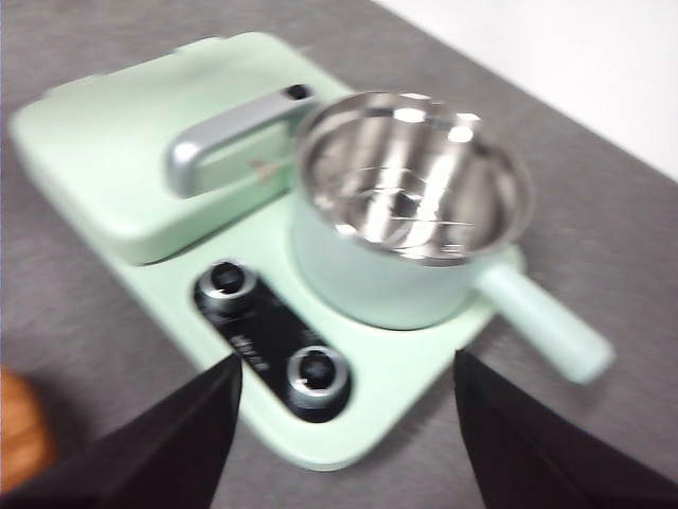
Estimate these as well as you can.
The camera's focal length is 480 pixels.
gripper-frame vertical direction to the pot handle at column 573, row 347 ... Down.
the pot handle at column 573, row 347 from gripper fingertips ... 20.1 centimetres.
